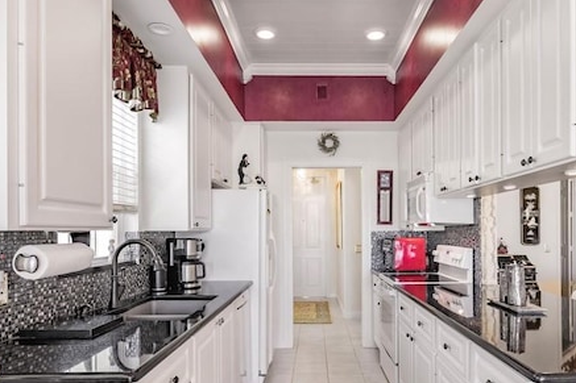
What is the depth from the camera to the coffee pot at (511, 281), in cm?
229.7
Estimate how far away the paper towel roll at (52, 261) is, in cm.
153.8
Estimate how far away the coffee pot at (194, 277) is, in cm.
328.1
